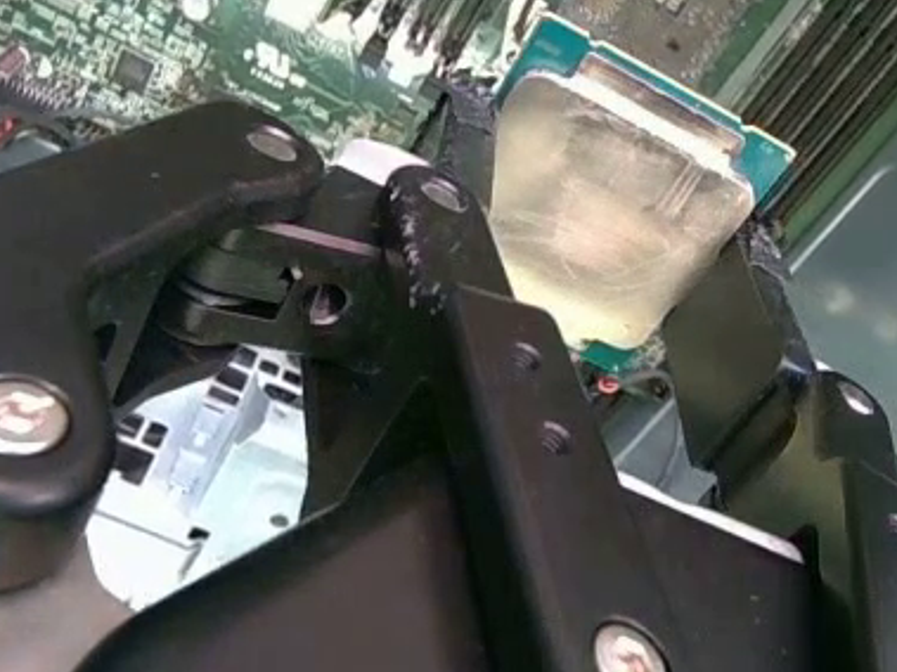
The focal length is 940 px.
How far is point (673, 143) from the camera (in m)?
0.140
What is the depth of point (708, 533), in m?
0.089
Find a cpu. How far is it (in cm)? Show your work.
Location: (618, 209)
Edge pixels: (495, 136), (709, 263)
Apparent size = sqrt((709 - 495)^2 + (263 - 136)^2) = 249 px
Actual size ≈ 4.0 cm
Distance from the camera = focal length * actual size / apparent size = 940 * 4.0 / 249 = 15.1 cm
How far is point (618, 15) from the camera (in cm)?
28.2
